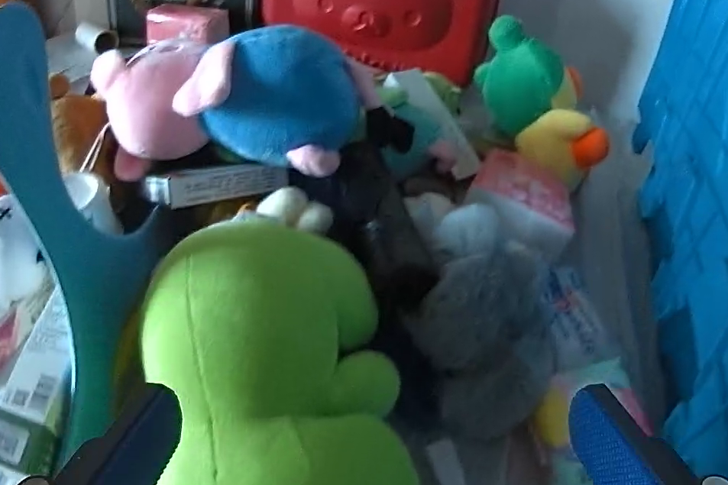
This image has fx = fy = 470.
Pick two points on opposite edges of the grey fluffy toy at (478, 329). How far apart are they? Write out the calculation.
True size ≈ 14.1 cm
Endpoints: (467, 205), (489, 439)
Size in pixels = √((489 − 467)² + (439 − 205)²) = 235 px
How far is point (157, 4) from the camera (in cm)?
57.4
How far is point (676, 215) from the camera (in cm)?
27.6
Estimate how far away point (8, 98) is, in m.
0.13
